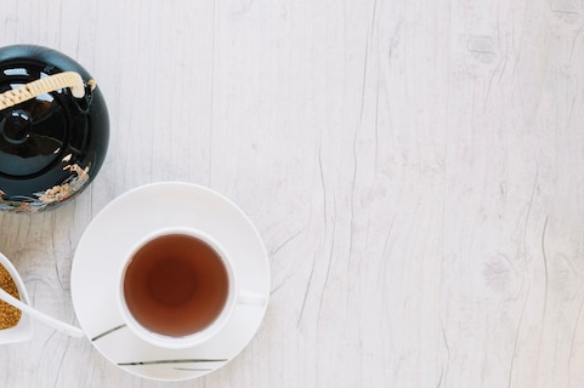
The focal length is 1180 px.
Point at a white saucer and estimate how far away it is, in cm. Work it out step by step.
Pixel: (109, 262)
Opposite edges: (107, 357), (219, 194)
Apparent span = √((219 - 107)² + (357 - 194)²) = 198 px
Real span ≈ 15.5 cm
Depth = focal length × real span / apparent span = 1180 × 15.5 / 198 = 92.4 cm
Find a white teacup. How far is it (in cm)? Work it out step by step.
Pixel: (179, 287)
Opposite edges: (118, 285), (265, 296)
Apparent span = √((265 - 118)² + (296 - 285)²) = 147 px
Real span ≈ 11.2 cm
Depth = focal length × real span / apparent span = 1180 × 11.2 / 147 = 89.9 cm
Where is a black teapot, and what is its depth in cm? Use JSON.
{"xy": [17, 132], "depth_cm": 81.7}
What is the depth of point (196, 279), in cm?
90.5
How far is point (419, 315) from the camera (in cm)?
97.8
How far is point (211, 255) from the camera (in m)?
0.892
